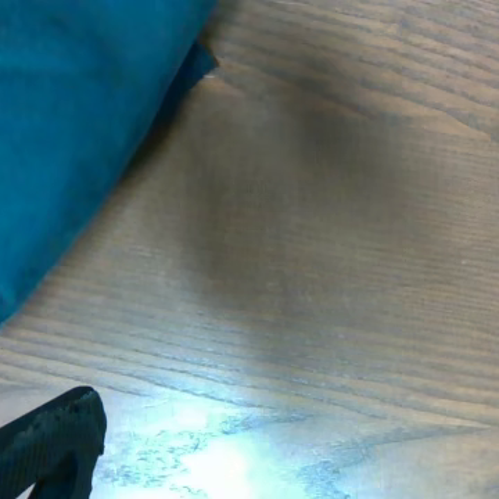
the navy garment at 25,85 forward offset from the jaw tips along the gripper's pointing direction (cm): 12.0
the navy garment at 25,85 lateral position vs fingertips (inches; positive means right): -4.6
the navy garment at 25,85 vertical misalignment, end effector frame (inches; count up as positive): 2.1
